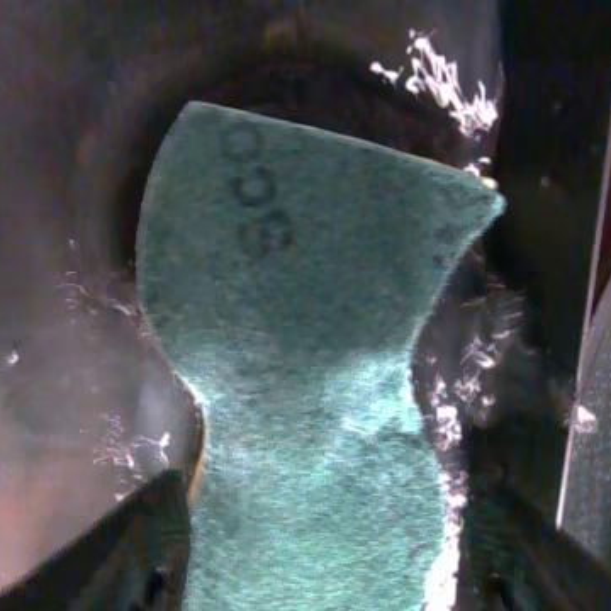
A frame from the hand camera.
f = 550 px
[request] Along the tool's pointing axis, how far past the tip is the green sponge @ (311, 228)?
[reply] 2.8 cm
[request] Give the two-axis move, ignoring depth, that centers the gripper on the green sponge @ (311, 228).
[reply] Left by 0.2 cm, up by 4.0 cm
